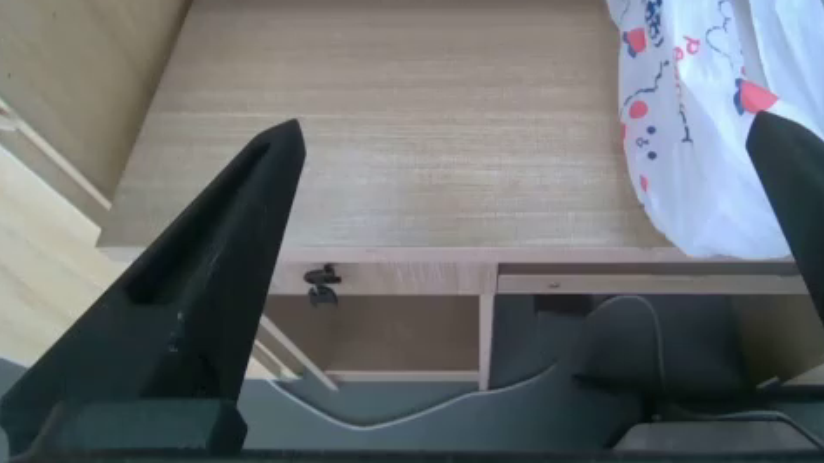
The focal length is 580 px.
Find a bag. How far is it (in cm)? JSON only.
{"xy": [736, 53], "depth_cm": 33.4}
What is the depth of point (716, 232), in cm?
33.7
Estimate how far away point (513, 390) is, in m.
0.937
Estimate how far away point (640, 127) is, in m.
0.391
